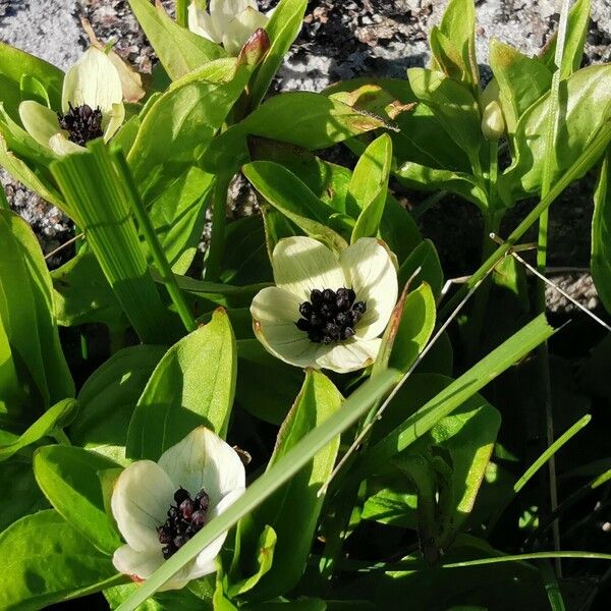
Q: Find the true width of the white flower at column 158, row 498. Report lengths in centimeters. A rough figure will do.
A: around 2 centimeters
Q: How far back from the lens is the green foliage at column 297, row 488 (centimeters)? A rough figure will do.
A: around 15 centimeters
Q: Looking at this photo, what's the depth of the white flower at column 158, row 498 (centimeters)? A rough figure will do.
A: around 15 centimeters
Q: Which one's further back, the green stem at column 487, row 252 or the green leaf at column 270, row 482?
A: the green stem
